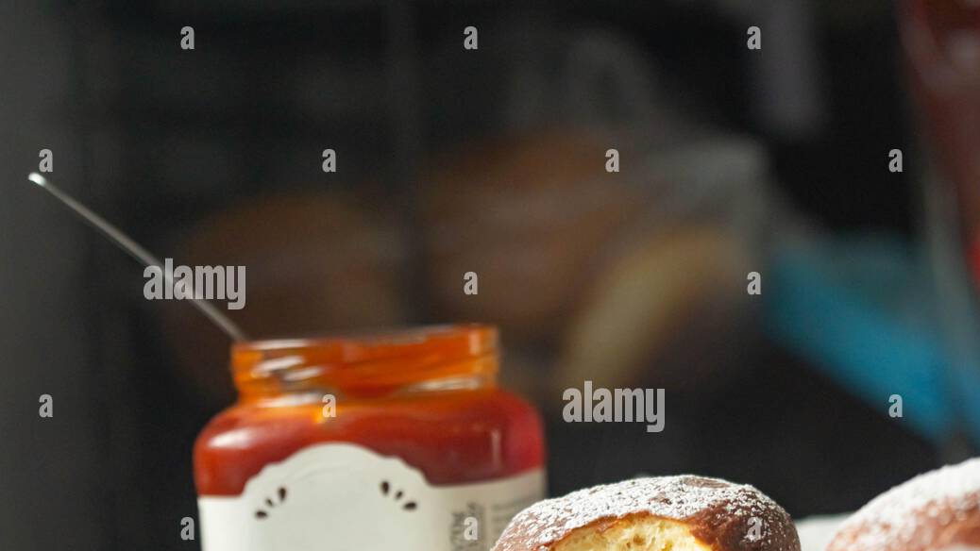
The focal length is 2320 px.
Which is the more distant of pixel (586, 130) and the metal spoon at pixel (135, 253)? pixel (586, 130)
Which is further into the scene, the white jar label at pixel (351, 533) or pixel (643, 195)? pixel (643, 195)
How much distance separates the camera from pixel (201, 216)? A rough figure will do. 82cm
